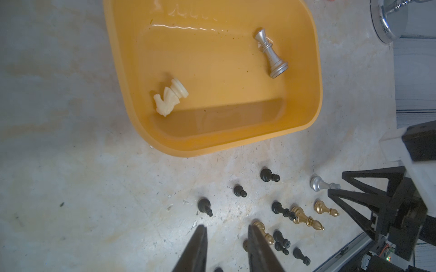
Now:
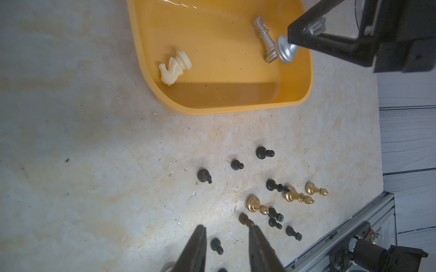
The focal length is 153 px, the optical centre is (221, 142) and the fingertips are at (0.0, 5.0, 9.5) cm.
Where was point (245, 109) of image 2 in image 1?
[248, 142]
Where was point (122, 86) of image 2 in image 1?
[115, 121]
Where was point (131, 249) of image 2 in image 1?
out of view
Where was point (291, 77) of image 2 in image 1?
[298, 94]
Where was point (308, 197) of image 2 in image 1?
[317, 223]
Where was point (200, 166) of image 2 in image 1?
[201, 196]
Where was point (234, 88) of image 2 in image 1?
[236, 110]
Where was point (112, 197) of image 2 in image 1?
[109, 237]
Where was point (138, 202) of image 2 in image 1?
[136, 239]
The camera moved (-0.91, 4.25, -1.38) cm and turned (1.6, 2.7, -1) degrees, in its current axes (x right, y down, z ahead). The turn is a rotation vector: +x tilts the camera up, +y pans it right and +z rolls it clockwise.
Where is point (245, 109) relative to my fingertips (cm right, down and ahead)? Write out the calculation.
In image 1: (248, 142)
Lens distortion: small
Corrected for the turn = (248, 142) rotated by (-1.6, -2.7, 1) degrees = (241, 147)
Parallax in y = 147 - 109 = 38 px
Pixels from centre = 147 - 142 = 5 px
Depth = (focal length × move down - pixels from centre × move ahead) / parallax = (153 × 4.25 - 5 × (-1.38)) / 38 = (650.25 - (-6.9)) / 38 = 657.15 / 38 = 17.3 cm
Right of the camera ≈ 2.7 cm
Down from the camera ≈ -3.5 cm
Offset = (right, down, depth) - fingertips = (2.7, -3.5, 17.3) - (0.0, 5.0, 9.5) = (2.7, -8.5, 7.8) cm
Between the fingers? no
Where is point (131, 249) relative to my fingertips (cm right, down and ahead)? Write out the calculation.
In image 1: out of view, so can't triangulate
Depth ≈ 18.5 cm
Right of the camera ≈ -11.0 cm
Down from the camera ≈ 12.2 cm
Offset = (right, down, depth) - fingertips = (-11.0, 12.2, 18.5) - (0.0, 5.0, 9.5) = (-11.0, 7.2, 9.0) cm
Between the fingers? no
